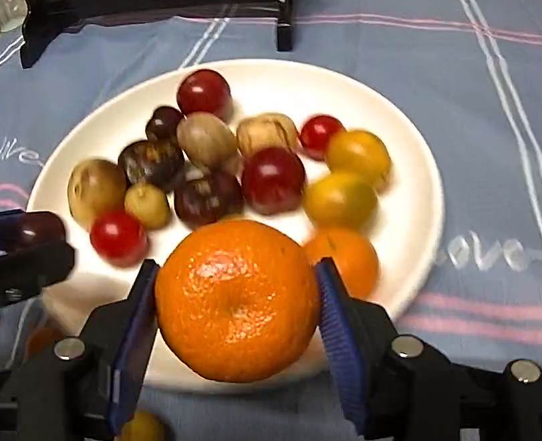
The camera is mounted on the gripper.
* **estimated depth of pixel (x=26, y=88):** 39.0 cm
* **distant one of pixel (x=11, y=10), pixel (x=464, y=288):** Pixel (x=11, y=10)
* **which farther pixel (x=374, y=110) vs pixel (x=359, y=71):** Pixel (x=359, y=71)
* **farther from viewpoint pixel (x=239, y=102) vs pixel (x=528, y=241):** Pixel (x=239, y=102)
* **3D dist pixel (x=464, y=288) to pixel (x=374, y=110):** 13.5 cm
